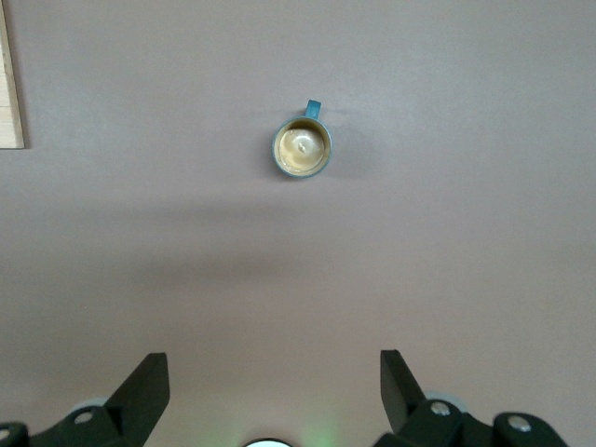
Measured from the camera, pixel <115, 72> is 56.2 cm away.
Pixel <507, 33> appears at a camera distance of 54.9 cm.
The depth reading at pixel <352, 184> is 59.8 cm.
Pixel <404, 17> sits 54.5 cm from the camera.
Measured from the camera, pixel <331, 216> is 60.9 cm away.
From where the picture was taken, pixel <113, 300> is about 64.0 cm away.
